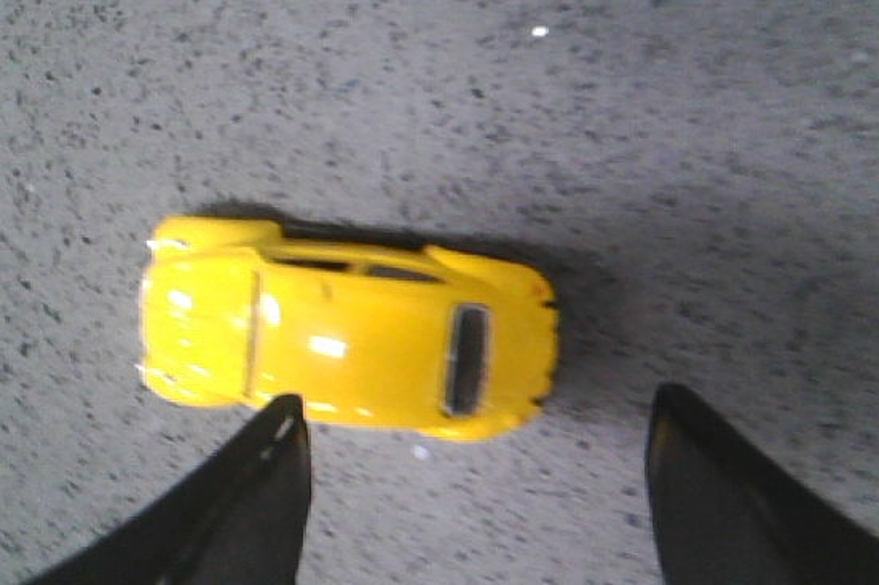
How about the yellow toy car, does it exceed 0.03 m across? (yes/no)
yes
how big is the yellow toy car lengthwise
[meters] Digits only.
0.103
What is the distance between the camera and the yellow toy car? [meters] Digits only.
0.177
